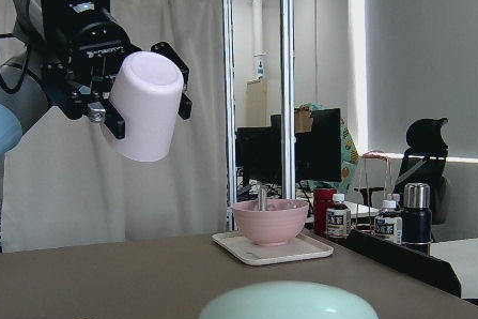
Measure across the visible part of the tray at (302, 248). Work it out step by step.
True size ≈ 25.3 cm
Edges: (223, 247), (331, 251)
Size in pixels = √((331 − 223)² + (251 − 247)²) = 108 px
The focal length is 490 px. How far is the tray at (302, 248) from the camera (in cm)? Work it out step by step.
Depth = focal length × true size ÷ size in pixels = 490 × 25.3 ÷ 108 = 114.8 cm
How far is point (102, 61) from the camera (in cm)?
50.6
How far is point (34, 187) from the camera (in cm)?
181.0
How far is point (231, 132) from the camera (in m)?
2.010
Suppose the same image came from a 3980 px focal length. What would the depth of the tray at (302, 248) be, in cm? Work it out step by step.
Depth = focal length × true size ÷ size in pixels = 3980 × 25.3 ÷ 108 = 932.4 cm
